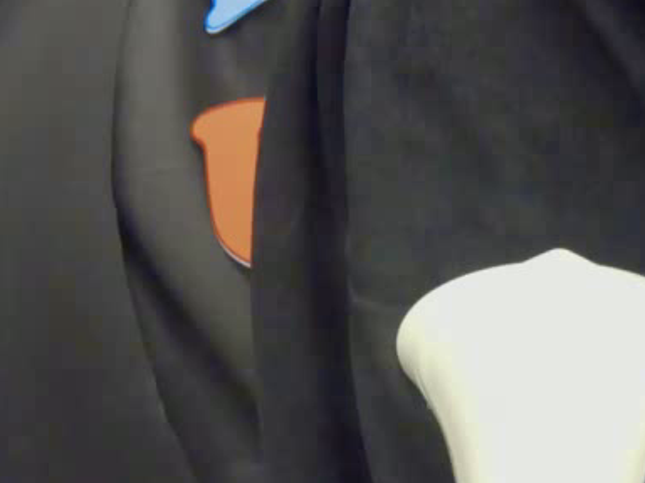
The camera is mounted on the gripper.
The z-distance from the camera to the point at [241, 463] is 83.7 centimetres.
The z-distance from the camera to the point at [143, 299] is 86.6 centimetres.
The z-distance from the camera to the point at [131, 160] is 87.0 centimetres.
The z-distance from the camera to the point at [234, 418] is 84.0 centimetres.
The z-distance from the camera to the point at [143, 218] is 85.0 centimetres.
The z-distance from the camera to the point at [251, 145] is 79.6 centimetres.
